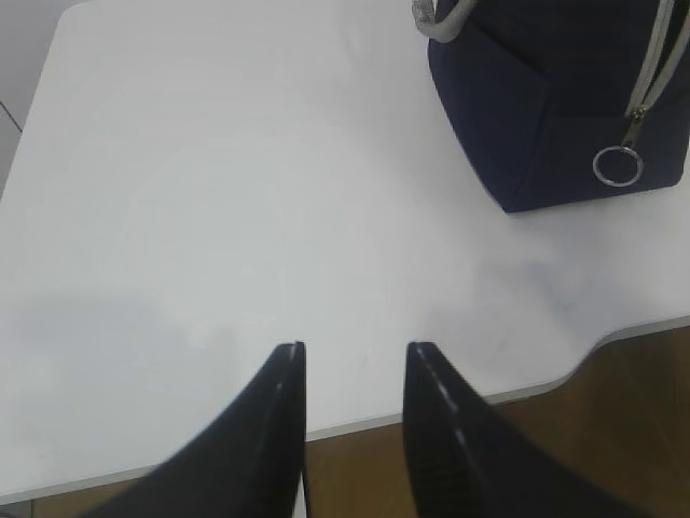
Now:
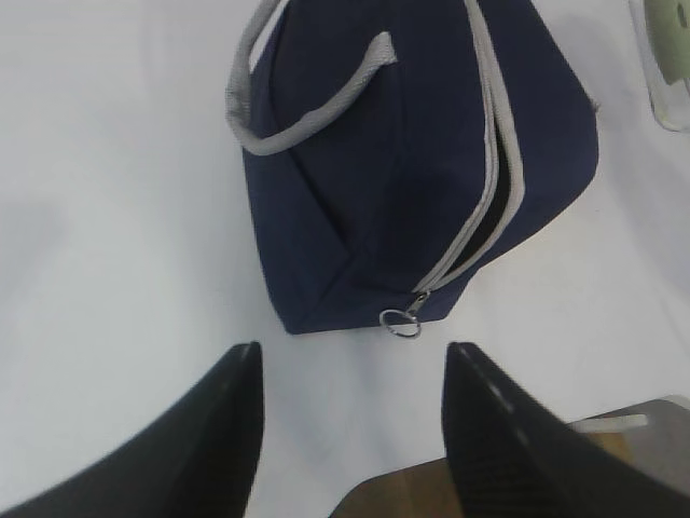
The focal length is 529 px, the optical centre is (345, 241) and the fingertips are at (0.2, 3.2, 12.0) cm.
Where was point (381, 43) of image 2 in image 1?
out of view
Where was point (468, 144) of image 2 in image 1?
out of view
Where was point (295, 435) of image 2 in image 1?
[531, 298]
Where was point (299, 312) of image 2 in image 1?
[512, 185]
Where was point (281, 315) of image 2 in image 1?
[495, 195]
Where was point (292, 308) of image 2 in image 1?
[505, 183]
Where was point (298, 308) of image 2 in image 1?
[510, 180]
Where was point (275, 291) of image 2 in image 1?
[484, 174]
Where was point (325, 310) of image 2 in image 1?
[538, 167]
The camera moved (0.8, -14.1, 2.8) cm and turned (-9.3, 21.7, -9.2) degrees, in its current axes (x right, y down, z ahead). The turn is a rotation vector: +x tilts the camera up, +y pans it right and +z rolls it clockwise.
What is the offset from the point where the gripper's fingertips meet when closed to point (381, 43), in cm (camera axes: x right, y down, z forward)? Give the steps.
Match in image 1: out of view, so can't triangulate
Depth by eye ≈ 22.7 cm
Right of the camera = (x − centre x) × depth / focal length = (381 − 345) × 22.7 / 529 = 1.5 cm
Down from the camera = (y − centre y) × depth / focal length = (43 − 241) × 22.7 / 529 = -8.5 cm
Offset = (right, down, depth) − fingertips = (1.5, -8.5, 22.7) − (0.2, 3.2, 12.0) = (1.3, -11.7, 10.7) cm
Between the fingers? no
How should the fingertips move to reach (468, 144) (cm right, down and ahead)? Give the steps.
Match in image 1: out of view, so can't triangulate
Depth by eye ≈ 21.5 cm
Right of the camera = (x − centre x) × depth / focal length = (468 − 345) × 21.5 / 529 = 5.0 cm
Down from the camera = (y − centre y) × depth / focal length = (144 − 241) × 21.5 / 529 = -3.9 cm
Offset = (right, down, depth) − fingertips = (5.0, -3.9, 21.5) − (0.2, 3.2, 12.0) = (4.8, -7.1, 9.5) cm
Between the fingers? no
